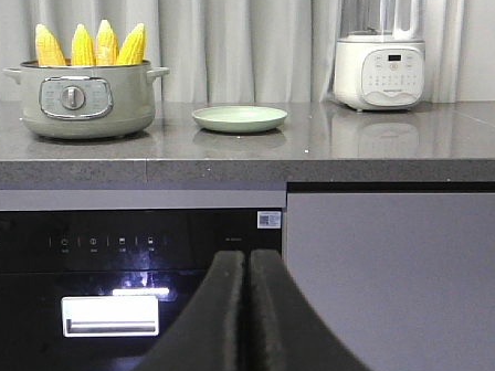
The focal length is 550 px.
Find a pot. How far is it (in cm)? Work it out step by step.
Position in the image: (70, 102)
Endpoints: (21, 99), (154, 99)
Size in the image = 154 - 21 = 133 px
Actual size ≈ 23.4 cm
Depth = focal length * actual size / size in the image = 550 * 23.4 / 133 = 96.8 cm
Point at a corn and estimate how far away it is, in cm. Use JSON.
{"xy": [51, 55], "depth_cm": 105.4}
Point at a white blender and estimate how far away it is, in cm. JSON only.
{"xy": [379, 55], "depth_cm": 126.8}
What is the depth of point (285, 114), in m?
1.118
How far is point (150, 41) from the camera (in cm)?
143.7
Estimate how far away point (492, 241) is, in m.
0.938
